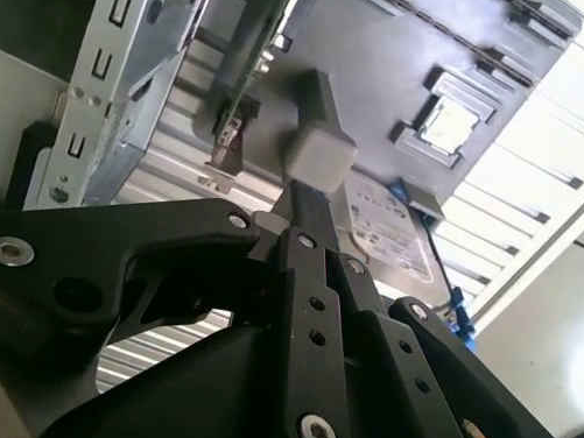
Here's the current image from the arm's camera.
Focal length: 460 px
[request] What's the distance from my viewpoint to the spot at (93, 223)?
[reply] Around 3.4 inches.
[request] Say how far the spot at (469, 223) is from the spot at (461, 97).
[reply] Around 4.9 inches.
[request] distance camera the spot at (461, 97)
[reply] Around 13.3 inches.
